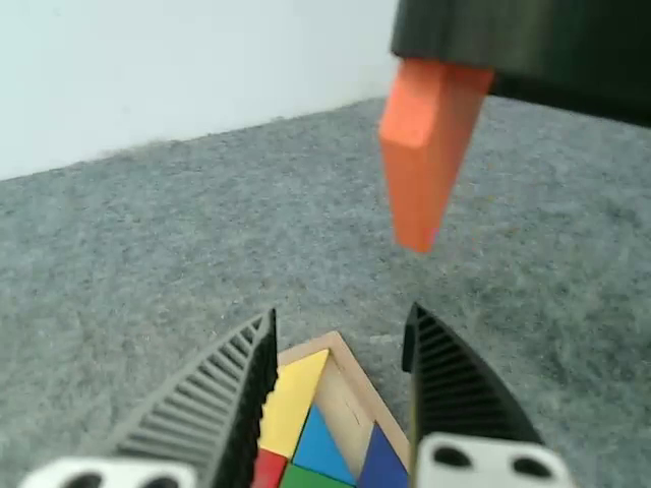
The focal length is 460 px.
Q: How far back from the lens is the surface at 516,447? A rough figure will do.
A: From where the picture was taken, the surface at 516,447 is about 8 centimeters away.
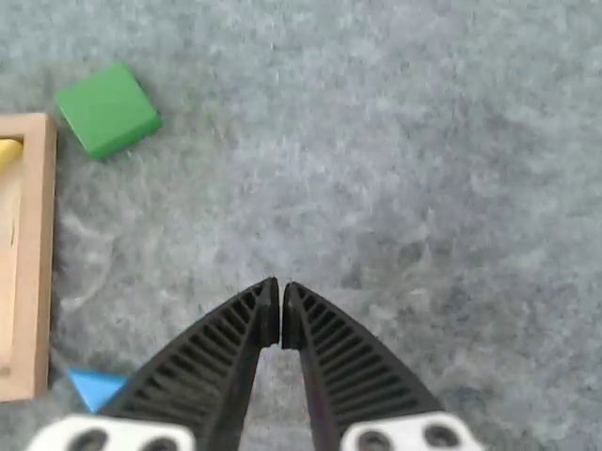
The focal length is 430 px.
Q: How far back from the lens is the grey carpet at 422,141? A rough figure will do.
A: From where the picture was taken, the grey carpet at 422,141 is about 20 centimeters away.
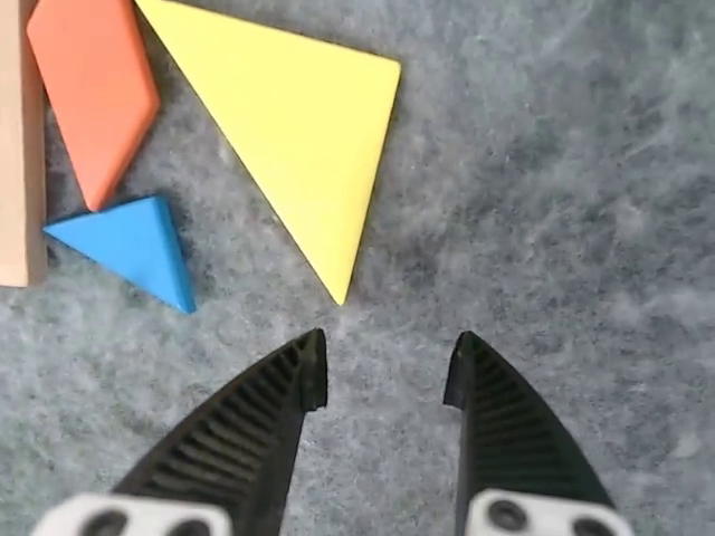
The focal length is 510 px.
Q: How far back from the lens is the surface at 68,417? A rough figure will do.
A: From where the picture was taken, the surface at 68,417 is about 17 centimeters away.
